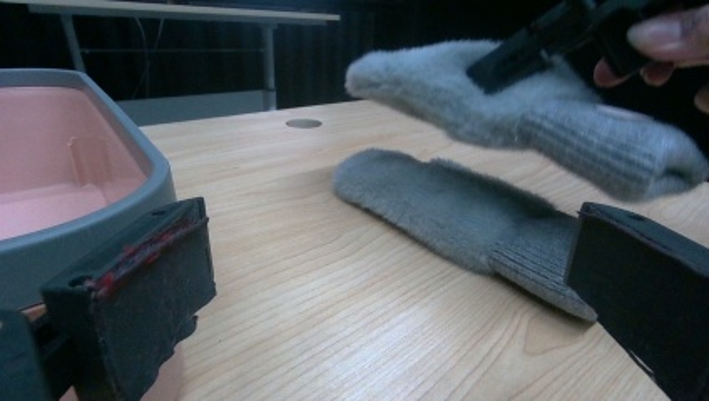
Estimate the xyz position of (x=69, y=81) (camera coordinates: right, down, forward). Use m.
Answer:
(-0.206, -0.086, 0.259)

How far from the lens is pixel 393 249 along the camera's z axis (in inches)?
9.37

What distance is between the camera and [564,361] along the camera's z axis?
0.16m

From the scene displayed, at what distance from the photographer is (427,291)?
0.664 feet

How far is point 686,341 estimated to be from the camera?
0.204 feet

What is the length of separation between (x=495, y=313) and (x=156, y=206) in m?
0.17

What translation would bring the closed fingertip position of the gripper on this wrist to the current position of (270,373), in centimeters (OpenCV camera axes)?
(-4.5, 6.5, 3.7)

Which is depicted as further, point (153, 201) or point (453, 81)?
point (453, 81)

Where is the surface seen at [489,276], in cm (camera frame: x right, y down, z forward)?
(8.1, 4.5, 21.8)

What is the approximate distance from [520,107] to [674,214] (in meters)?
0.22

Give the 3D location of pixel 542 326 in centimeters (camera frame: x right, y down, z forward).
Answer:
(9.5, 6.4, 18.2)

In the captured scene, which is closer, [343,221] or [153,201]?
[153,201]

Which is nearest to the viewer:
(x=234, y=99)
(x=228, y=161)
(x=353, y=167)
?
(x=353, y=167)

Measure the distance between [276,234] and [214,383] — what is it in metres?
0.11

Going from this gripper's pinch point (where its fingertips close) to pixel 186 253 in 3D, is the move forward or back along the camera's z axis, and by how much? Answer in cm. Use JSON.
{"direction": "back", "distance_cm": 3.9}

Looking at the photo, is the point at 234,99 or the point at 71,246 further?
the point at 234,99

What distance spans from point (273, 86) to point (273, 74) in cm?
5.9

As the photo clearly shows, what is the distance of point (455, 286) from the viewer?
208 mm

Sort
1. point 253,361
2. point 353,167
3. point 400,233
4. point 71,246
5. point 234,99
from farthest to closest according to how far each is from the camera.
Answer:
1. point 234,99
2. point 353,167
3. point 400,233
4. point 253,361
5. point 71,246

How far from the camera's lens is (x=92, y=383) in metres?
0.05

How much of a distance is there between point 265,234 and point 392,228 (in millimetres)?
89

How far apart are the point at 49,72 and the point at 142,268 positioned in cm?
28.5

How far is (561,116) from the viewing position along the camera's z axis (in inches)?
7.22

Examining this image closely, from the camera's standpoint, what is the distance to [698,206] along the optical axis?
325mm

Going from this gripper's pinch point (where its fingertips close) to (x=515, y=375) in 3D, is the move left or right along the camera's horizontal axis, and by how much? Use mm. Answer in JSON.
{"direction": "right", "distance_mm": 60}

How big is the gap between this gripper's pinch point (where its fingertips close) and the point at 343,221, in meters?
0.15

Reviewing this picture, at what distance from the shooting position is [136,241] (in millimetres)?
63
